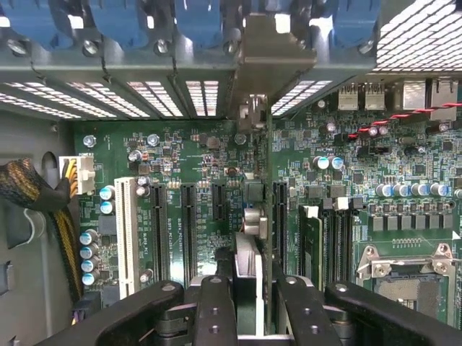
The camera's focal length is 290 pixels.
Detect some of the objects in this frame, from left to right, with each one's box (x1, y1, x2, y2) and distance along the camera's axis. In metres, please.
1. black braided cable: [0, 159, 83, 303], 0.122 m
2. green computer motherboard: [74, 108, 462, 327], 0.197 m

